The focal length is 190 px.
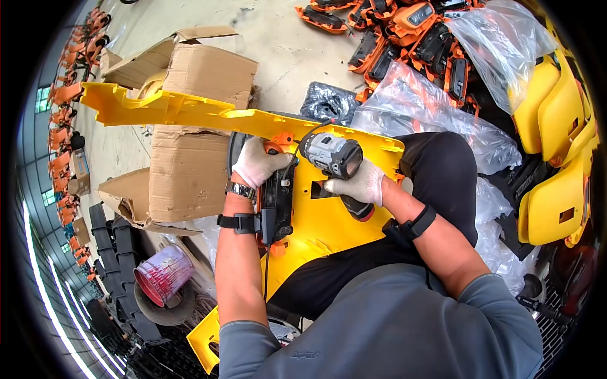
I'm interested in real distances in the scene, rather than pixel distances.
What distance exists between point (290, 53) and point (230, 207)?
0.738 meters

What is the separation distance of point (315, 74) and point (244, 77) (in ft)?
1.221

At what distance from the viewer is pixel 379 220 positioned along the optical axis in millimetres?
579

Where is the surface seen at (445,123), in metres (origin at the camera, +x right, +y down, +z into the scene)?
(0.507, -0.258, 0.553)

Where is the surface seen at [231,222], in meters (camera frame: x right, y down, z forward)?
(-0.134, 0.052, 0.319)

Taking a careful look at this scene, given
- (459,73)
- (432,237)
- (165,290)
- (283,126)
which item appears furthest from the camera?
(165,290)

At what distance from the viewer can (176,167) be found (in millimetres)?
414

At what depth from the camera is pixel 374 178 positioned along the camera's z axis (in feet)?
1.023

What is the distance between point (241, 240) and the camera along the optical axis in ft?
1.031

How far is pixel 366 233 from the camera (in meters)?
0.540

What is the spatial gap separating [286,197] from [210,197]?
0.293m

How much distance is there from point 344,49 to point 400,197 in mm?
697

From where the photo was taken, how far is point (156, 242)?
4.452 ft

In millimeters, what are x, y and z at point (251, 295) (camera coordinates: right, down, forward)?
(-95, 172, 284)

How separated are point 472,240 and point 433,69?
2.074 feet

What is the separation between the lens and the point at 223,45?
2.317 feet

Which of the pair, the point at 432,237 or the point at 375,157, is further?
the point at 375,157

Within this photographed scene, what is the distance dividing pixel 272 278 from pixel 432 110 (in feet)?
2.416

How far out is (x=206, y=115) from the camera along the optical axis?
0.207 meters

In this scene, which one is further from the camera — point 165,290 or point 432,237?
point 165,290

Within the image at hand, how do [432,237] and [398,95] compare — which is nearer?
[432,237]

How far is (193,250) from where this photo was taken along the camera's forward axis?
3.670 feet

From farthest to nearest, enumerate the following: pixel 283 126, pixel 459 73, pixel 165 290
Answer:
pixel 165 290, pixel 459 73, pixel 283 126
